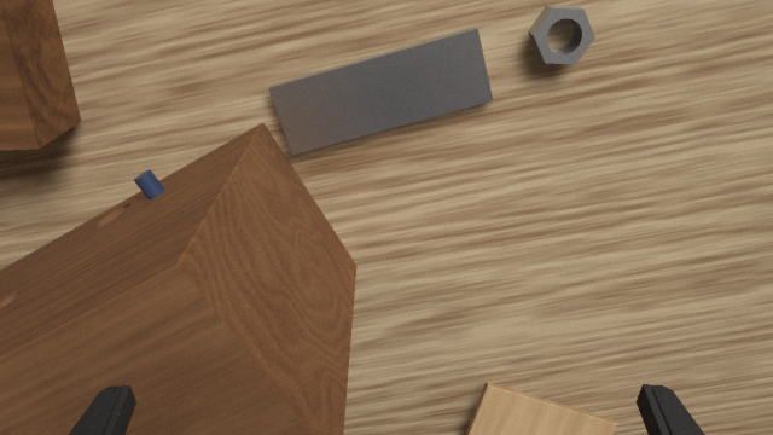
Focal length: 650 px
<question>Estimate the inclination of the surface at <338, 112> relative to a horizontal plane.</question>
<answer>0°</answer>
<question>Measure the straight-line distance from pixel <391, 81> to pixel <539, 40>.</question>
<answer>0.055 metres</answer>
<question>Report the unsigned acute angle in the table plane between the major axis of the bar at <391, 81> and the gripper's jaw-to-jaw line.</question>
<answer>16°</answer>
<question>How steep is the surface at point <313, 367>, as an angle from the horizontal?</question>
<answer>90°</answer>
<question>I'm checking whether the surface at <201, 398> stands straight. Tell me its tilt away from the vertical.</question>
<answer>90°</answer>
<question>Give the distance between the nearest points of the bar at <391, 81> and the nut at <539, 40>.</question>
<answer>0.018 metres</answer>
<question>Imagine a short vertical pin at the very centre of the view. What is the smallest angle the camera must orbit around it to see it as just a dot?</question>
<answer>25°</answer>
